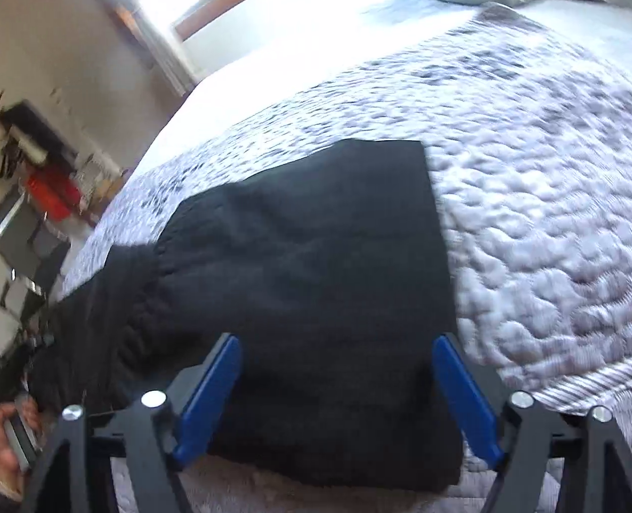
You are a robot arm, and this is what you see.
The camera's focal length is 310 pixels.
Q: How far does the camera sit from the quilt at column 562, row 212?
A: approximately 160mm
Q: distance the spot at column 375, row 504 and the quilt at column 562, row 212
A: approximately 222mm
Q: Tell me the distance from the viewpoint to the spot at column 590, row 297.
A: approximately 125mm
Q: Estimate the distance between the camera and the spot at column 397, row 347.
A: approximately 156mm
